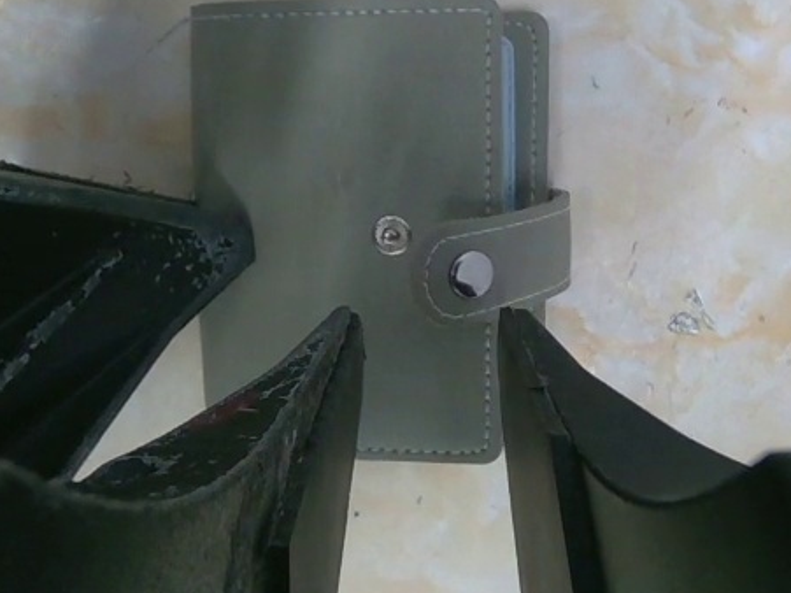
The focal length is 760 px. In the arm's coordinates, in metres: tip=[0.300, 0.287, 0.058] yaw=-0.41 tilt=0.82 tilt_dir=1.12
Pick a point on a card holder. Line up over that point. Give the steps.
Card holder: pixel (372, 99)
Going straight down, the gripper lands at: (432, 319)
Gap right in the image ≈ -0.012 m
Gap up in the image ≈ 0.046 m
Image right, in the arm's axes = (cos(yaw), sin(yaw)) = (cos(-0.41), sin(-0.41)) = (0.917, -0.399)
Image up, in the arm's axes = (-sin(yaw), cos(yaw)) = (0.399, 0.917)
Move = gap right · image right + gap up · image up = -0.012 · (0.917, -0.399) + 0.046 · (0.399, 0.917) = (0.007, 0.047) m
Target = tip + move = (0.300, 0.287) + (0.007, 0.047) = (0.307, 0.334) m
Distance to move = √(0.007² + 0.047²) = 0.048 m
Already lined up (within 0.02 m)? 0.048 ≥ 0.02, so no
